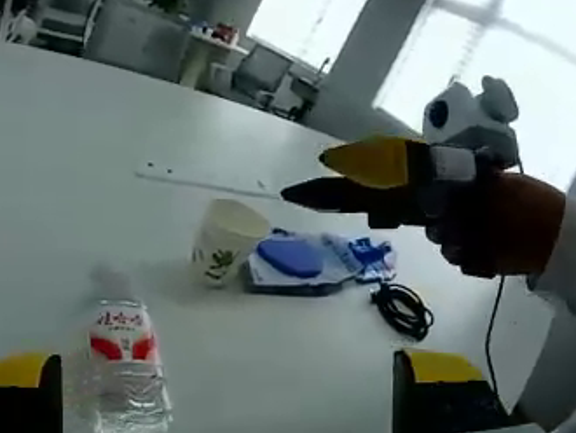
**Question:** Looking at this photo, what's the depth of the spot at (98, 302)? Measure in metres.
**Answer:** About 0.244 metres

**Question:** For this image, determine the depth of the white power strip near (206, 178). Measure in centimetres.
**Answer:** About 61.5 centimetres

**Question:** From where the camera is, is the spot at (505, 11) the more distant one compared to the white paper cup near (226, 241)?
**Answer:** Yes

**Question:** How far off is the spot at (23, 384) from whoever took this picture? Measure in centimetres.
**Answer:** About 7.2 centimetres

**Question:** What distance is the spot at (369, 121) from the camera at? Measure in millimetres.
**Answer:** About 3009 millimetres

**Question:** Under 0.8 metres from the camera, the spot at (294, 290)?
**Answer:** Yes

